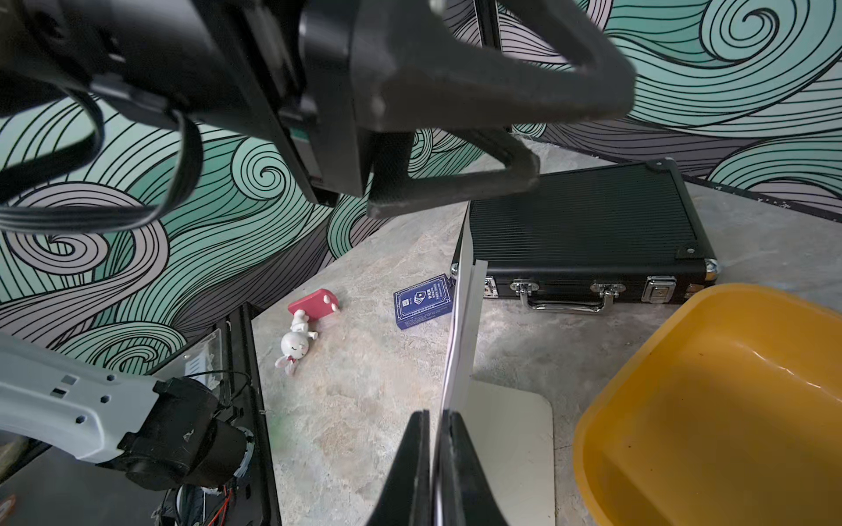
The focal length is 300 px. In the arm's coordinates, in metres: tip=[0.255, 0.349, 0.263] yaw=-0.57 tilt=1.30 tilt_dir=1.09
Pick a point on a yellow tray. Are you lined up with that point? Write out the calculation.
Yellow tray: pixel (708, 441)
Going straight down, the gripper lands: below the image
Gap right in the image: about 0.183 m
Gap up in the image: about 0.057 m
Image right, in the arm's axes = (cos(yaw), sin(yaw)) = (cos(-0.57), sin(-0.57)) = (0.842, -0.540)
Image up, in the arm's axes = (-sin(yaw), cos(yaw)) = (0.540, 0.842)
Move = gap right * image right + gap up * image up = 0.183 * (0.842, -0.540) + 0.057 * (0.540, 0.842) = (0.185, -0.051) m
New position = tip + move = (0.255, 0.349) + (0.185, -0.051) = (0.440, 0.298) m
Length of the move = sqrt(0.185^2 + (-0.051)^2) = 0.192 m
Lined up (within 0.02 m)? 0.192 >= 0.02, so no
